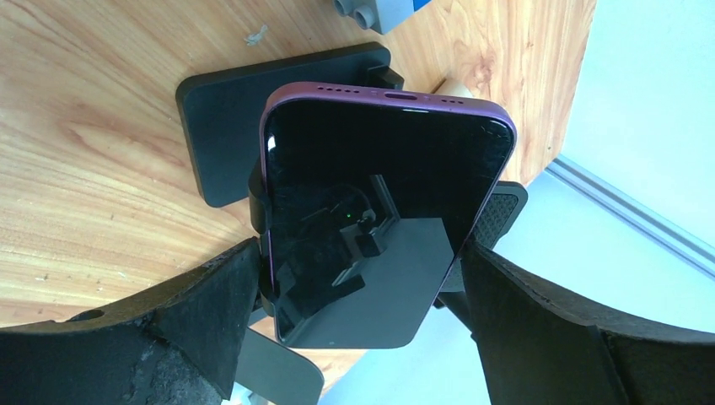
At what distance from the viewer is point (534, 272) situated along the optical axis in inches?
24.37

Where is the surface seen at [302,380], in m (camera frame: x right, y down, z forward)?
(-0.036, 0.102, 0.211)

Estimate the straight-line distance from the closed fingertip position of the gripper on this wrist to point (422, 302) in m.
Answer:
0.04

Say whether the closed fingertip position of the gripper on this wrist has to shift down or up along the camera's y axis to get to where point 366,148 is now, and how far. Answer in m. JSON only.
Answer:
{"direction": "up", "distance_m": 0.034}

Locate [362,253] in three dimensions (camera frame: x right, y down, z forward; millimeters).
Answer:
(0, 18, 137)

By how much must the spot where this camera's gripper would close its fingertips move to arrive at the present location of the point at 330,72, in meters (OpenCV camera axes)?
(-0.016, -0.086, 0.036)

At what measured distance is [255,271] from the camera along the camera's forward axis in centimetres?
14.2

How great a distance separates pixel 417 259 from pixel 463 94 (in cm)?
16.0

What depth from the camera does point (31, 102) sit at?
0.398 ft

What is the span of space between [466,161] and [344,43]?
112mm

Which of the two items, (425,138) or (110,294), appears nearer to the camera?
(425,138)

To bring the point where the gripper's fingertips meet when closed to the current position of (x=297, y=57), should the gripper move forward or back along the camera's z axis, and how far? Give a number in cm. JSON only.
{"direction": "forward", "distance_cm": 2.5}

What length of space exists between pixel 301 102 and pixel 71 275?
15.5 centimetres

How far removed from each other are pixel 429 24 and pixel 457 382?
0.57m

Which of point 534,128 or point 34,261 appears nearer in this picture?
point 34,261

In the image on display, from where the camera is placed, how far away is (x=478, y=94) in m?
0.31

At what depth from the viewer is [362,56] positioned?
7.56 inches

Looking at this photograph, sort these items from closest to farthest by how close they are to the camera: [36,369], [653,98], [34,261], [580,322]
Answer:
[36,369], [580,322], [34,261], [653,98]

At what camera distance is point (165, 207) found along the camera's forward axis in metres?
0.18

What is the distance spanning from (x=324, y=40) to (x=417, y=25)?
0.218 ft

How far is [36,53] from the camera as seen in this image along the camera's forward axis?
11.5 cm

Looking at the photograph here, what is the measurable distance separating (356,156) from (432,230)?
4.3 cm

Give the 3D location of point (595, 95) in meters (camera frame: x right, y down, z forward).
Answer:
(0.294, -0.140, 0.459)

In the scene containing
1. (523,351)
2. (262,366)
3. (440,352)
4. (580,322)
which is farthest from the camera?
(440,352)

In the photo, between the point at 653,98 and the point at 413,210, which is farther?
the point at 653,98

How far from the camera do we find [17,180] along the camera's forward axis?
5.22 inches

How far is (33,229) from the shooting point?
0.15 meters
